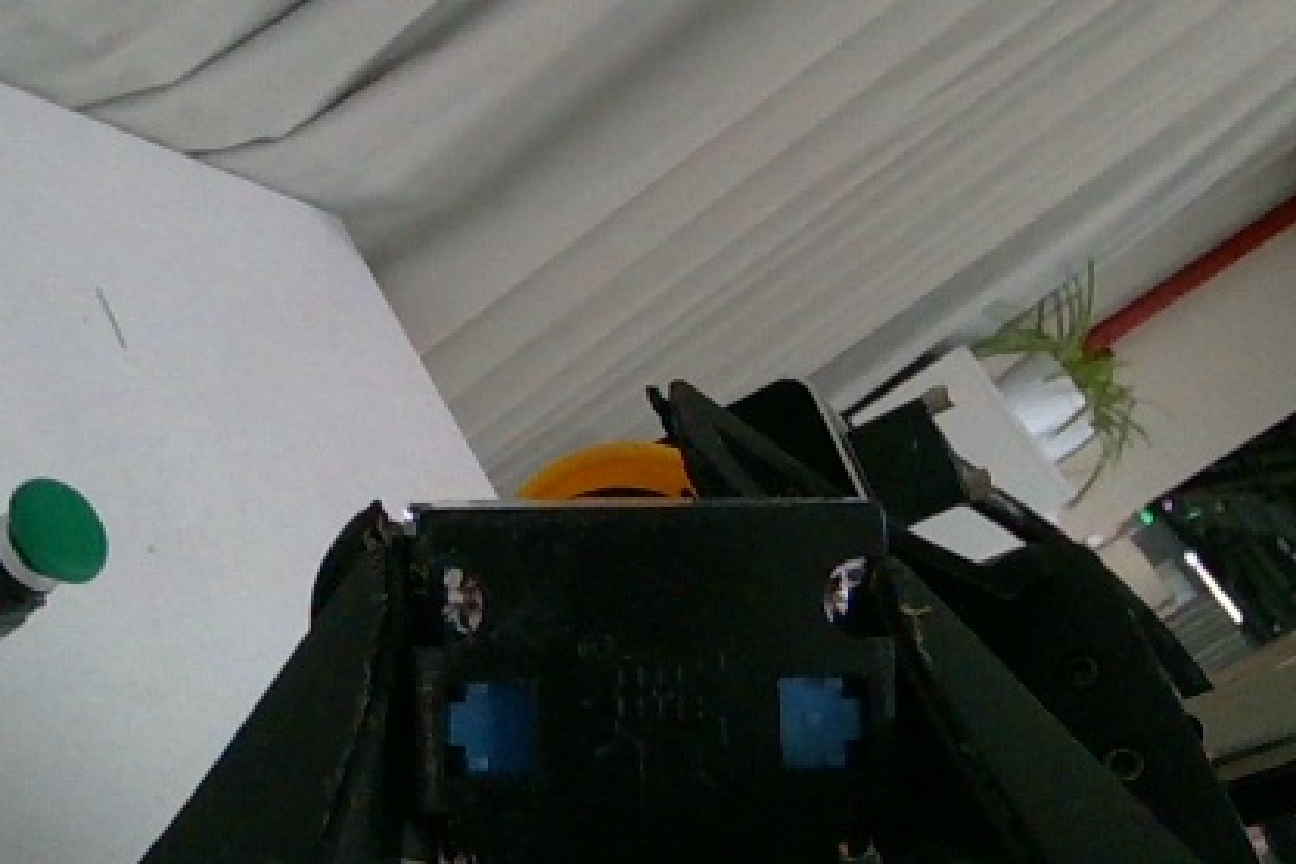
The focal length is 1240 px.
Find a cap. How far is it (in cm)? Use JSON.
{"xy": [54, 523], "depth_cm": 39.8}
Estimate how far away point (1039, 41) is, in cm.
124.2
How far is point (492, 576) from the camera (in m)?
0.085
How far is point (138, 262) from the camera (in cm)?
71.2
